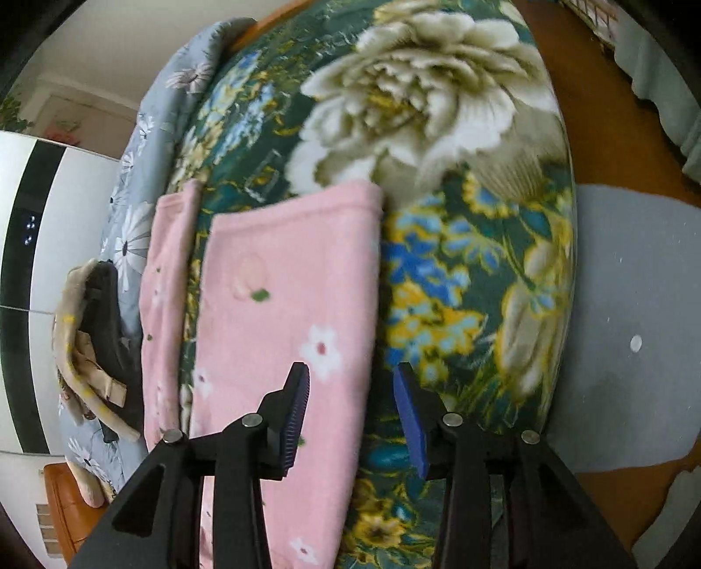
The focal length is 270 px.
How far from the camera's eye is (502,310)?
0.425 feet

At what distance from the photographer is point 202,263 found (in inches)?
11.23

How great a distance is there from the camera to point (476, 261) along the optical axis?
13.8 centimetres

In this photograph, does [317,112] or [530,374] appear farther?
[317,112]

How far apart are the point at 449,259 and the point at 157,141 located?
0.621m

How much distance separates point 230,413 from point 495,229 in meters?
0.254

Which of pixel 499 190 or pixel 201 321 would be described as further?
pixel 201 321

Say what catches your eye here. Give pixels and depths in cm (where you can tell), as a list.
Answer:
- pink garment (289,307): 19.1 cm
- grey mat (635,307)
- orange floor (613,131)

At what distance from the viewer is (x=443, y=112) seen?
15.0 cm

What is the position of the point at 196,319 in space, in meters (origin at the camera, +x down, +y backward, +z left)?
(0.021, -0.285, 0.182)

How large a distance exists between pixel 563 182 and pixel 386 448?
201mm

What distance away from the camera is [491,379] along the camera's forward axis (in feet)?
0.422

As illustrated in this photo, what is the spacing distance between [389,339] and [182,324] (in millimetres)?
282

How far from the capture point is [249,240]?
0.723 ft

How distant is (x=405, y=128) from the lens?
16.4cm

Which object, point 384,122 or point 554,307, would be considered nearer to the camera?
point 554,307

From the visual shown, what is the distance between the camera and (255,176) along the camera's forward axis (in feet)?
0.804

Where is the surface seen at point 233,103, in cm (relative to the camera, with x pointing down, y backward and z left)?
(-32.3, -32.3, 18.9)
